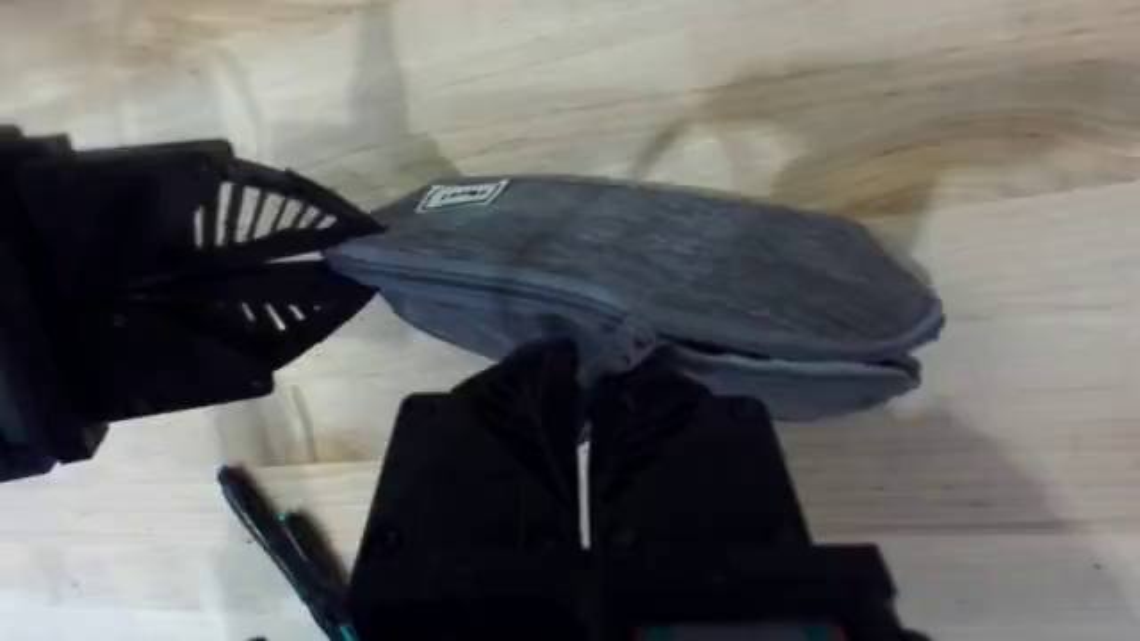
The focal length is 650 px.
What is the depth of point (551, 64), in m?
0.295
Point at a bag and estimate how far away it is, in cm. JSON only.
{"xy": [713, 267], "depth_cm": 21.5}
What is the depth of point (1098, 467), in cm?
25.5
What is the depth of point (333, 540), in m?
0.367
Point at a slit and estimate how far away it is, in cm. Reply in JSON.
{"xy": [802, 357], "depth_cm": 19.4}
